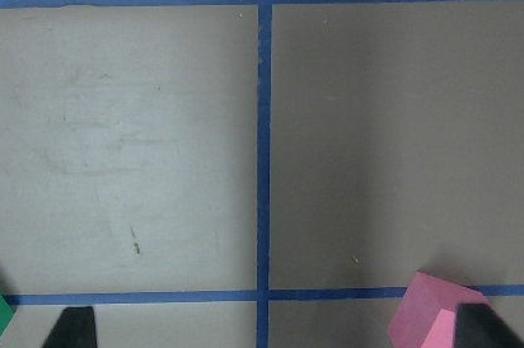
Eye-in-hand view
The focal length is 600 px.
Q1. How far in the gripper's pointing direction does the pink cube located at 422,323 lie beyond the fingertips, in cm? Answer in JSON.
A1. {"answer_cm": 27.3}

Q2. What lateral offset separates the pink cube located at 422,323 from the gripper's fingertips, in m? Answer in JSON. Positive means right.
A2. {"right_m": 0.127}

